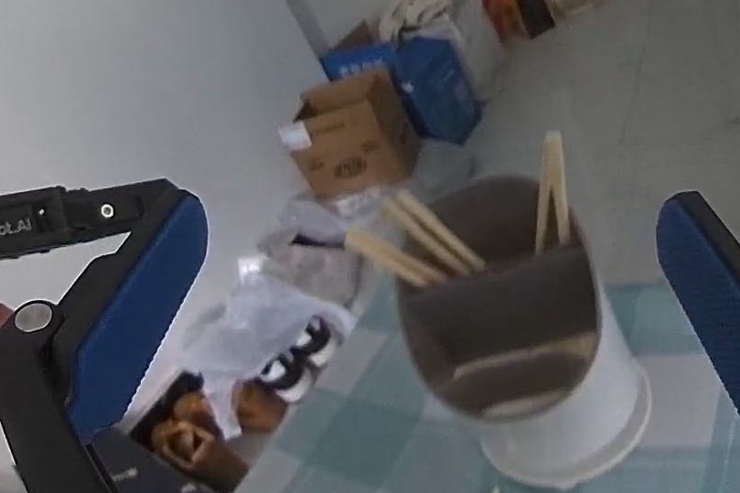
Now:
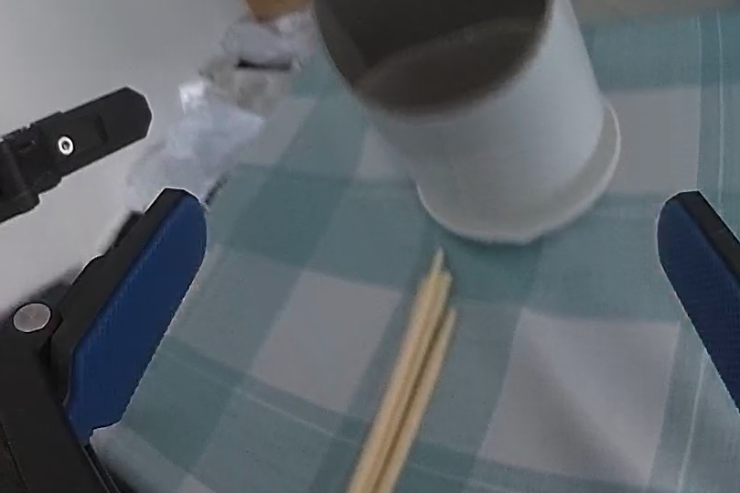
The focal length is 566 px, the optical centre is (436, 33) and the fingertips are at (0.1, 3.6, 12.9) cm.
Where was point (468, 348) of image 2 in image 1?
out of view
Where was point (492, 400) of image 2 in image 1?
out of view
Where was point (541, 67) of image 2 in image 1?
[589, 377]
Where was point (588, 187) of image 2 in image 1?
[621, 446]
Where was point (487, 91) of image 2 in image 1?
[546, 401]
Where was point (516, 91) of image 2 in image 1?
[566, 403]
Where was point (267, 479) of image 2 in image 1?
out of view
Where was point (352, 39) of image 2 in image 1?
[432, 338]
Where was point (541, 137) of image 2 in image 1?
[585, 410]
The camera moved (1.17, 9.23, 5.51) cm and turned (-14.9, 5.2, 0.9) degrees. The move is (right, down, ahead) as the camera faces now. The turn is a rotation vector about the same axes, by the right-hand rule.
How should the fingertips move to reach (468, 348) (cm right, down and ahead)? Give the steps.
In image 1: out of view, so can't triangulate
Depth ~ 23.0 cm
Right of the camera ~ 1.5 cm
Down from the camera ~ 14.4 cm
Offset = (right, down, depth) - fingertips = (1.5, 14.4, 23.0) - (0.1, 3.6, 12.9) = (1.4, 10.8, 10.1) cm
Would closing now pinch that exact spot? no
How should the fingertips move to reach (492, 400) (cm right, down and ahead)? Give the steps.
In image 1: out of view, so can't triangulate
Depth ~ 20.5 cm
Right of the camera ~ 2.4 cm
Down from the camera ~ 15.7 cm
Offset = (right, down, depth) - fingertips = (2.4, 15.7, 20.5) - (0.1, 3.6, 12.9) = (2.3, 12.1, 7.6) cm
Would closing now pinch that exact spot? no
